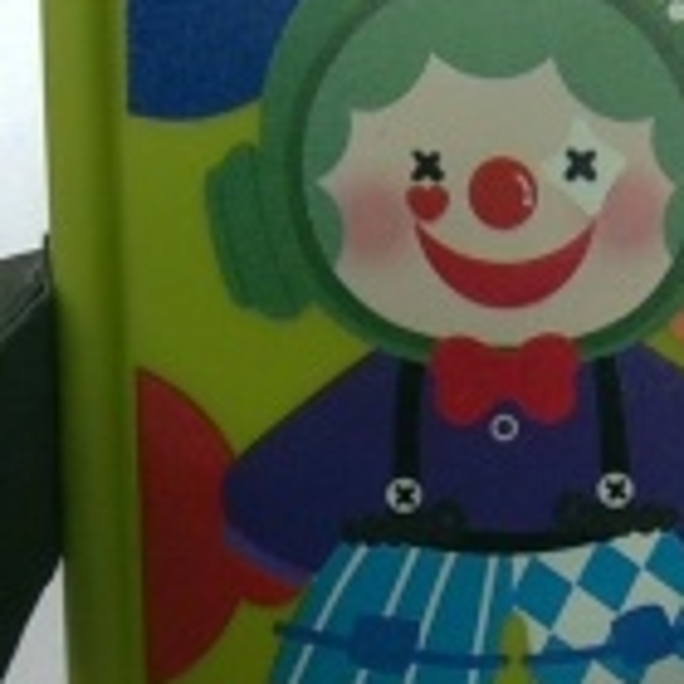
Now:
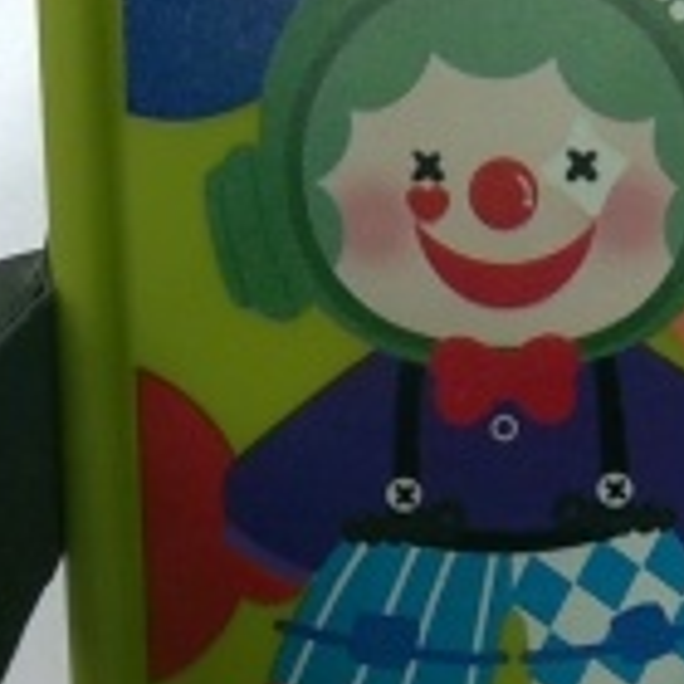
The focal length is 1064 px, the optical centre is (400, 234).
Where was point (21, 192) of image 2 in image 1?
hidden
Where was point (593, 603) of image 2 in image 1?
moved
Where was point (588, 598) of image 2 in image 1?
moved
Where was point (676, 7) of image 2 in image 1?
moved
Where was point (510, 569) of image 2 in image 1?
moved
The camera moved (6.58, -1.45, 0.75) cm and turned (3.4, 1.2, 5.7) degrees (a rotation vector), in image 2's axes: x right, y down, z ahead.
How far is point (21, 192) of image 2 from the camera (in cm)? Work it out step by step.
Match in image 1: hidden, so can't triangulate
Depth by eye: about 24.7 cm
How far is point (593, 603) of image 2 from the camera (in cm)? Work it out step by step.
Match in image 1: it moved, so can't triangulate
Depth by eye: about 8.3 cm
